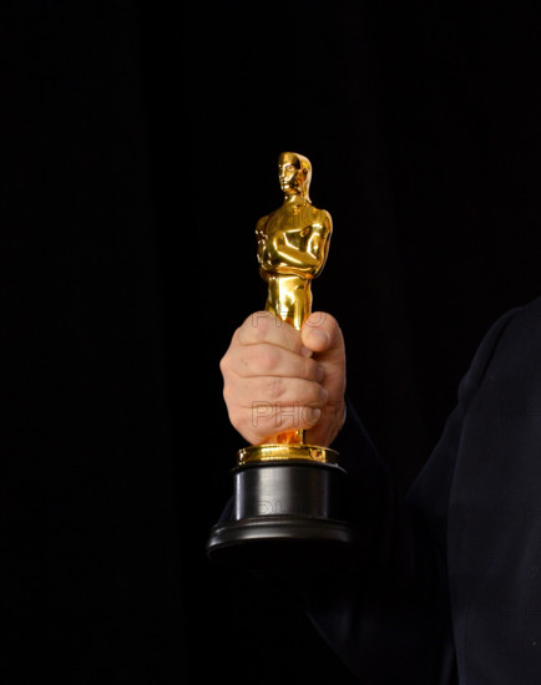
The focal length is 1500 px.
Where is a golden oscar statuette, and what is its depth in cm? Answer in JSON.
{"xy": [286, 462], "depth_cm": 125.2}
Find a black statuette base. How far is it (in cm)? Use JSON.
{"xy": [284, 517], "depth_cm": 122.5}
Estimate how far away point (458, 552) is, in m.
1.36
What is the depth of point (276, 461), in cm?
125.4
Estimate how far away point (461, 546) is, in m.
1.36
